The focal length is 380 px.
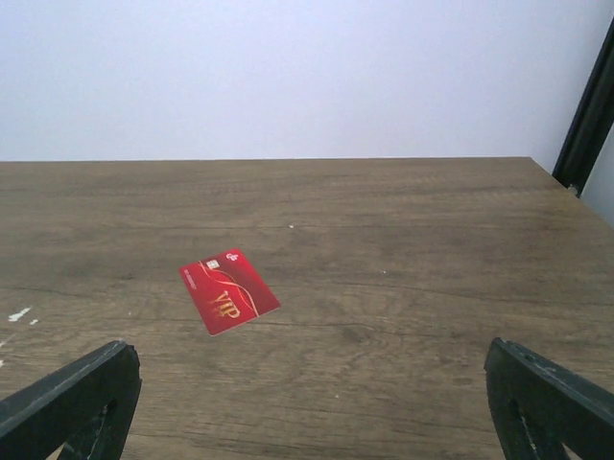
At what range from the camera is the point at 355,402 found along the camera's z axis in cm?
21.0

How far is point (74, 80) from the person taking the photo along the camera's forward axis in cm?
45.9

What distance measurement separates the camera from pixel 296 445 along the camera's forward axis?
191 mm

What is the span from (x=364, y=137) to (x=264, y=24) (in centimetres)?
17.9

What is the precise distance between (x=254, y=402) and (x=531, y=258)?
0.834 ft

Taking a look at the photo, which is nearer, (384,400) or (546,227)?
(384,400)

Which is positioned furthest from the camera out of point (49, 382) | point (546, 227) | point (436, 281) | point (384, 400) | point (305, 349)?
point (546, 227)

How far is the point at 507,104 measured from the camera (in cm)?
45.8

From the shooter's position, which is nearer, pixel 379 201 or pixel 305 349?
pixel 305 349

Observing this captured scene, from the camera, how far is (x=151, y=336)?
0.830 ft

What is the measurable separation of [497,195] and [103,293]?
39.4 centimetres

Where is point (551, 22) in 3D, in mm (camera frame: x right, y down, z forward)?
(270, -228, 407)

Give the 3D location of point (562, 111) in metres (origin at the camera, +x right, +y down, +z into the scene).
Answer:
(0.320, -0.147, 0.460)

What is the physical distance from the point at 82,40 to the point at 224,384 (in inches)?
17.08

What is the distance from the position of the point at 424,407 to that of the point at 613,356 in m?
0.13

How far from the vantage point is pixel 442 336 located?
248 millimetres

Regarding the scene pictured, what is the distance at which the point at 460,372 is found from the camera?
0.738 feet

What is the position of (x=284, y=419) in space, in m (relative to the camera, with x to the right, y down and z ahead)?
(-0.011, 0.103, 0.203)

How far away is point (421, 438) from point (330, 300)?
0.363ft

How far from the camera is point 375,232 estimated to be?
352mm

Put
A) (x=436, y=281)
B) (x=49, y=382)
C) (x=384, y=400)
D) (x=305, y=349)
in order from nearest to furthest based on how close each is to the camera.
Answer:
(x=49, y=382)
(x=384, y=400)
(x=305, y=349)
(x=436, y=281)

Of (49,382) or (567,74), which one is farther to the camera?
(567,74)

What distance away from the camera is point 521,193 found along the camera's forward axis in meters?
0.41
